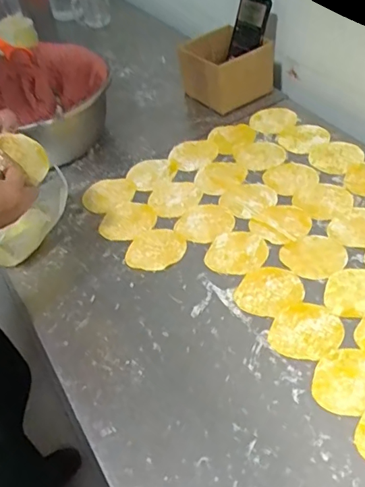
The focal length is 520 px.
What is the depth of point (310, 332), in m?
0.627
